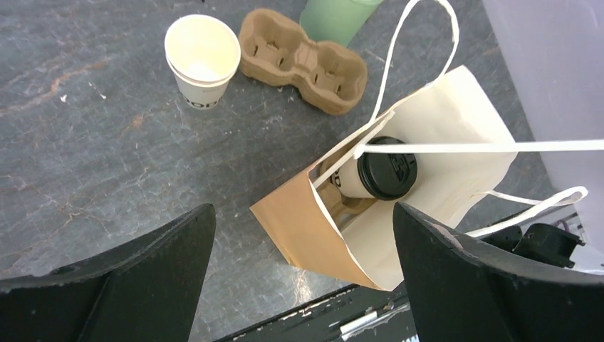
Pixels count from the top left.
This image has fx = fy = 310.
1. Which way should I jog the tool to line it up with the brown pulp cup carrier seen at <285, 60>, left or right?
1. left 2. right
1
2. how much to nudge the hand left or right for the paper bag seen at <447, 114>
1. 16.4 cm to the right 2. 16.4 cm to the left
1
3. Euclidean distance, fingertips → the takeout coffee seen at <378, 176>?
1. 13.8 cm 2. 27.6 cm 3. 19.5 cm 4. 9.8 cm
2
